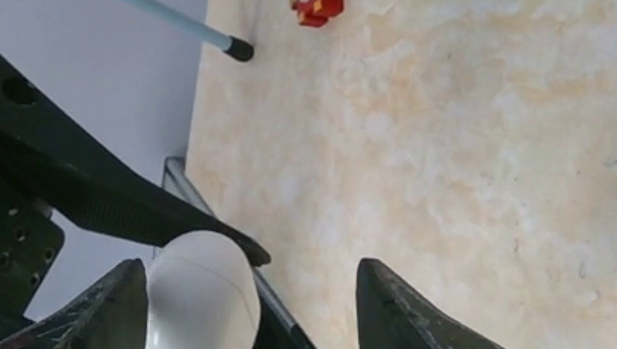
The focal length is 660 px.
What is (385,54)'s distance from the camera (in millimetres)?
434

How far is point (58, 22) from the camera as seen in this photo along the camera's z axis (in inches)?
27.48

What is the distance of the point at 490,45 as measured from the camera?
0.354 meters

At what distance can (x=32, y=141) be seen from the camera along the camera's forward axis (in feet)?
0.556

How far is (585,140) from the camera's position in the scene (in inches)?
11.96

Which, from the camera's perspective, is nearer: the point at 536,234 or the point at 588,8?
the point at 588,8

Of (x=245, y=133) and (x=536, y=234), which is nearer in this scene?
(x=536, y=234)

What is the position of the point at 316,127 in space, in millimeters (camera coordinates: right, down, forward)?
(5, -36, 513)

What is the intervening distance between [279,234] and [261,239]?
0.125 ft

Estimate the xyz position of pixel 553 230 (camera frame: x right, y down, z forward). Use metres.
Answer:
(0.115, 0.026, 0.319)

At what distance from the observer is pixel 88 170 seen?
17.3 cm

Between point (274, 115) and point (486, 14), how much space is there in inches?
9.87

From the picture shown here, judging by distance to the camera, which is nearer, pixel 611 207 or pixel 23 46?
pixel 611 207

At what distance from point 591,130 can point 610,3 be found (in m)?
0.055

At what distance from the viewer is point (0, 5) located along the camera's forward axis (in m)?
0.665

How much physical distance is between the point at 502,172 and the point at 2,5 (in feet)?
1.813

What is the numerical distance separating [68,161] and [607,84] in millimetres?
231

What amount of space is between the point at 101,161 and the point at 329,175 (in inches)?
12.92

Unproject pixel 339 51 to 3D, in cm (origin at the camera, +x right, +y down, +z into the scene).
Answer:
(2.1, -8.9, 48.3)

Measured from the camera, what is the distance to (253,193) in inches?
24.23

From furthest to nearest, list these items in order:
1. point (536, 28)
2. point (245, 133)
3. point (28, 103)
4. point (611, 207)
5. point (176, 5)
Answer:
1. point (176, 5)
2. point (245, 133)
3. point (536, 28)
4. point (611, 207)
5. point (28, 103)

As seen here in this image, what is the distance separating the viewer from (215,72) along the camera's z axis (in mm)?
695

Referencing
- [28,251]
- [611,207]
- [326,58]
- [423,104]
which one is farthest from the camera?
[326,58]
